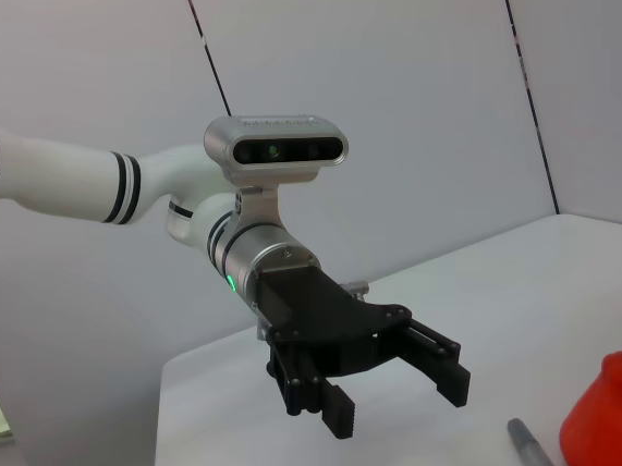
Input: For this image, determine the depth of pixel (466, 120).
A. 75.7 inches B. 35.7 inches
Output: B
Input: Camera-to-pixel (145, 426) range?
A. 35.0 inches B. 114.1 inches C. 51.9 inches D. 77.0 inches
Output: A
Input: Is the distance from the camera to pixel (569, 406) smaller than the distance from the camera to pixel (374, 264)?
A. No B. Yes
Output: B
